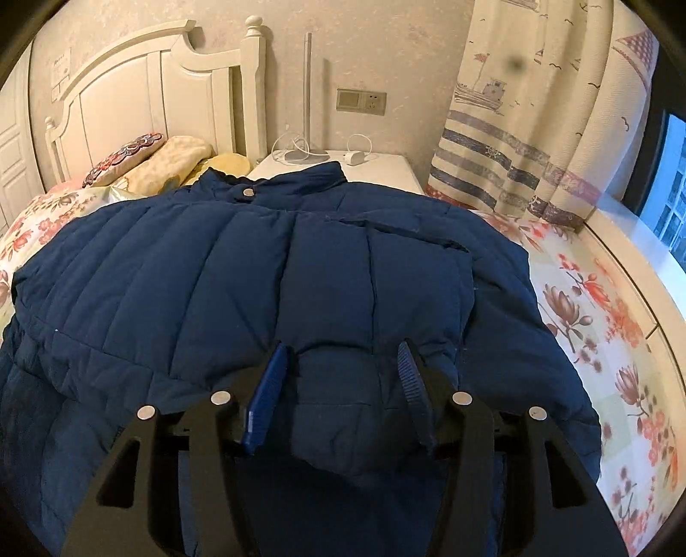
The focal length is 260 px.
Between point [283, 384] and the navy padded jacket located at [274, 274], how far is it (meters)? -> 0.057 meters.
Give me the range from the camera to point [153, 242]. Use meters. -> 0.146 meters.
